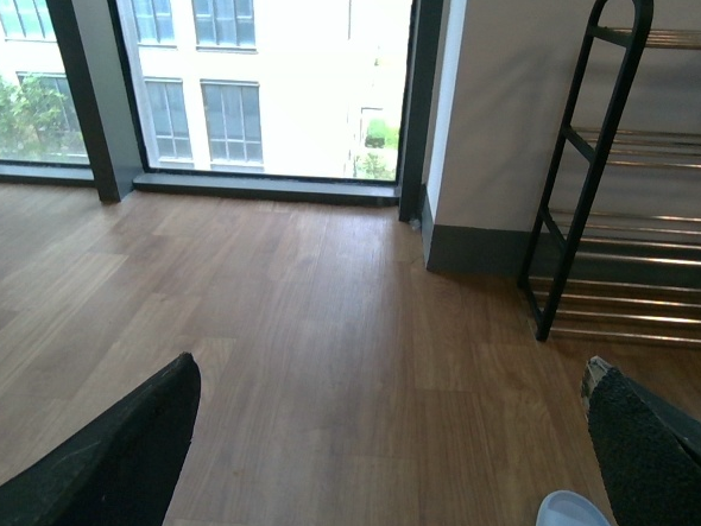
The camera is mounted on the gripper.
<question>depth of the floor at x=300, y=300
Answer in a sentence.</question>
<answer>Its depth is about 96.3 centimetres.</answer>
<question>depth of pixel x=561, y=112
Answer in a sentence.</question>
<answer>Its depth is about 89.1 centimetres.</answer>
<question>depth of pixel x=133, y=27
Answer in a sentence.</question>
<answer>Its depth is about 142.5 centimetres.</answer>
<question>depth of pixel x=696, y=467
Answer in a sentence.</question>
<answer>Its depth is about 7.0 centimetres.</answer>
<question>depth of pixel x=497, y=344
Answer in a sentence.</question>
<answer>Its depth is about 85.5 centimetres.</answer>
